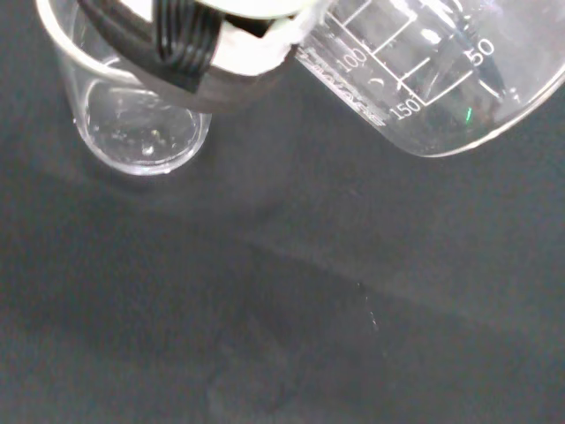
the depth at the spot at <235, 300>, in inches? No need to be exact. 10 inches
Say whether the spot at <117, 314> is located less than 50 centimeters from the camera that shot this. yep
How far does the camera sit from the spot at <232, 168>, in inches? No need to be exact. 11 inches
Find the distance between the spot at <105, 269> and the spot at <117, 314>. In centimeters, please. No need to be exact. 2 centimeters
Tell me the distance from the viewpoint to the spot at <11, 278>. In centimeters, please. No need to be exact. 24 centimeters
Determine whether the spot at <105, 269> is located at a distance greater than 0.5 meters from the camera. nope
